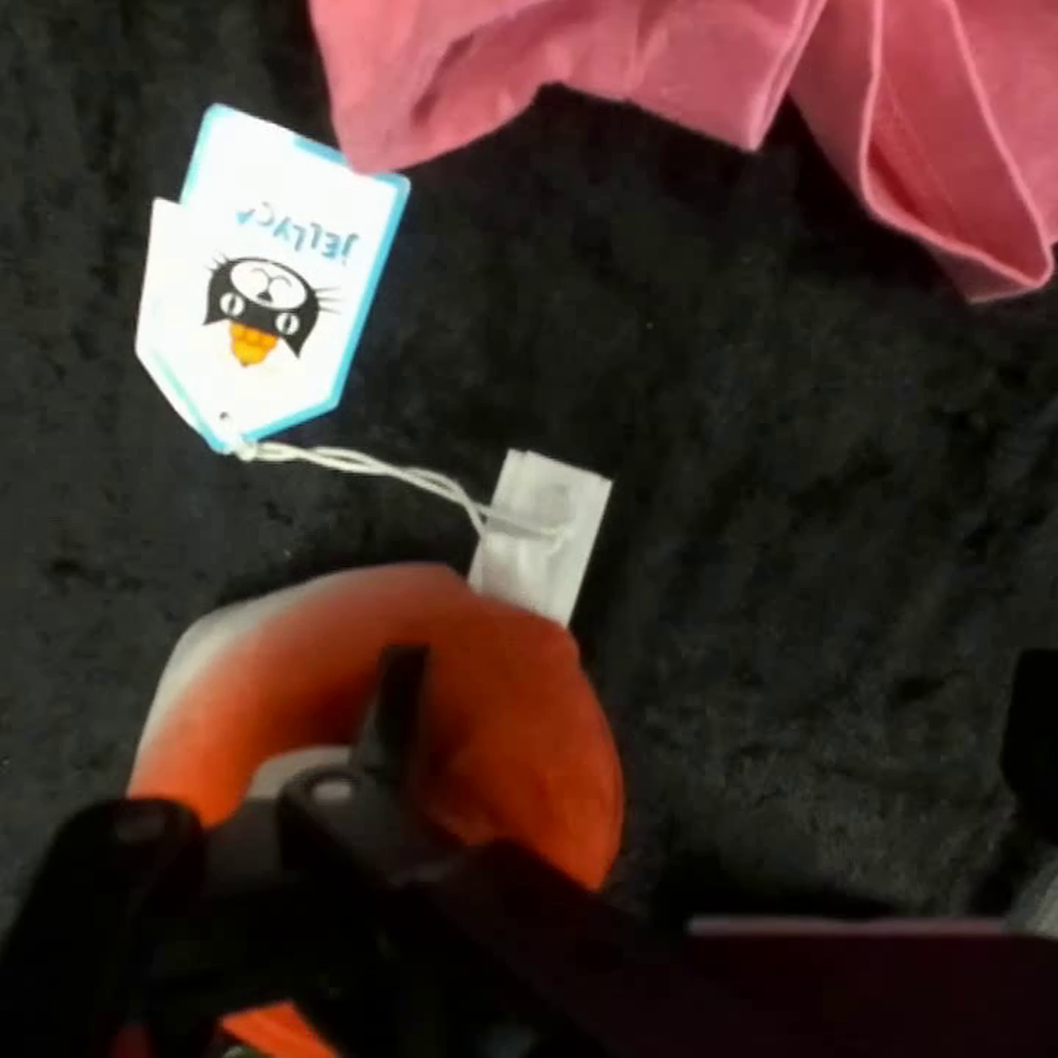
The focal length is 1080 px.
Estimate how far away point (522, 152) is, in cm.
18.1
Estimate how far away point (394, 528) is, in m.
0.21
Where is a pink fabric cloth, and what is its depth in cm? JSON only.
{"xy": [1004, 112], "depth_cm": 17.4}
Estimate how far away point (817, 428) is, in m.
0.21
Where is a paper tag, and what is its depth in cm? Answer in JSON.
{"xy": [265, 254], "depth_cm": 18.3}
